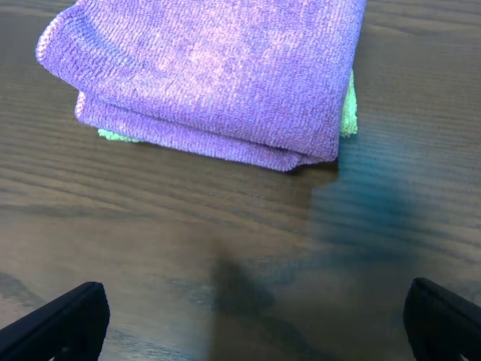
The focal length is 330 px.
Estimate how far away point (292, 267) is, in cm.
17.8
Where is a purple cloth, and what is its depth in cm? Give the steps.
Location: (210, 78)
Opposite edges: (71, 85), (347, 85)
Apparent size = 347 - 71 = 276 px
Real size ≈ 13.5 cm
Distance = focal length · real size / apparent size = 330 · 13.5 / 276 = 16.1 cm
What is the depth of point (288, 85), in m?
0.149
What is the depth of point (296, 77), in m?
0.150
